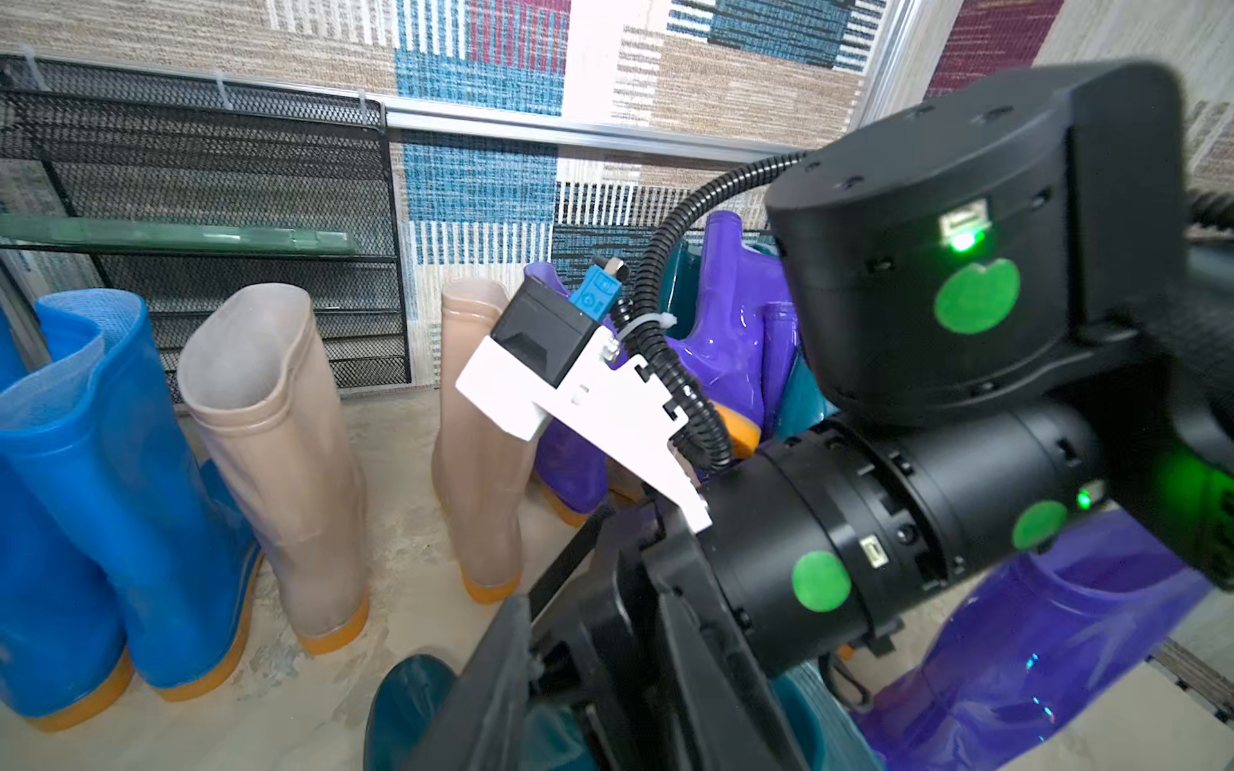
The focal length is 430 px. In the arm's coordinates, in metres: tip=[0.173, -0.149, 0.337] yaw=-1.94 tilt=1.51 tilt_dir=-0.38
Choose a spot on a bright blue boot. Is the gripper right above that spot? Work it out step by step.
Bright blue boot: pixel (92, 440)
Spot straight below the gripper: (597, 618)
Gap right in the picture ≈ -0.245 m
Gap up in the picture ≈ 0.116 m
Picture right, in the arm's axes = (cos(yaw), sin(yaw)) = (cos(-1.94), sin(-1.94)) = (-0.361, -0.933)
Picture up, in the arm's axes = (-sin(yaw), cos(yaw)) = (0.933, -0.361)
Move = gap right × picture right + gap up × picture up = -0.245 × (-0.361, -0.933) + 0.116 × (0.933, -0.361) = (0.197, 0.187) m
New position = tip + move = (0.173, -0.149) + (0.197, 0.187) = (0.370, 0.038) m
Length of the move = √(0.197² + 0.187²) = 0.272 m
Lined up (within 0.02 m)? 0.272 ≥ 0.02, so no
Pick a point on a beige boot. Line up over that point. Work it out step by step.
Beige boot: pixel (302, 453)
Spot straight below the gripper: (597, 618)
Gap right in the picture ≈ -0.170 m
Gap up in the picture ≈ 0.155 m
Picture right, in the arm's axes = (cos(yaw), sin(yaw)) = (cos(-1.94), sin(-1.94)) = (-0.361, -0.933)
Picture up, in the arm's axes = (-sin(yaw), cos(yaw)) = (0.933, -0.361)
Move = gap right × picture right + gap up × picture up = -0.170 × (-0.361, -0.933) + 0.155 × (0.933, -0.361) = (0.206, 0.103) m
New position = tip + move = (0.173, -0.149) + (0.206, 0.103) = (0.379, -0.046) m
Length of the move = √(0.206² + 0.103²) = 0.230 m
Lined up before the move (within 0.02 m)? 0.230 ≥ 0.02, so no
